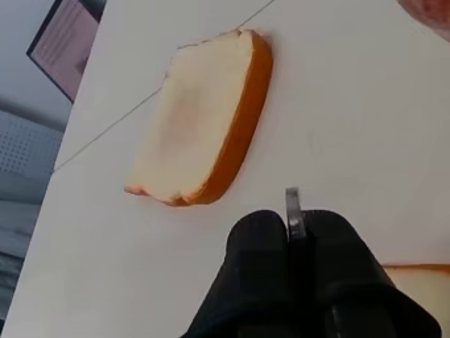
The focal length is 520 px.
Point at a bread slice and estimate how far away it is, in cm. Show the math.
Pixel: (211, 97)
Endpoints: (172, 205), (237, 30)
Size in pixels = √((237 − 172)² + (205 − 30)²) = 187 px
Physical size ≈ 10.6 cm
Distance = focal length × physical size ÷ size in pixels = 520 × 10.6 ÷ 187 = 29.5 cm
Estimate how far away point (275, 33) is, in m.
0.285
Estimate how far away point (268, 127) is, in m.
0.258
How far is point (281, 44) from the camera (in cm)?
27.6
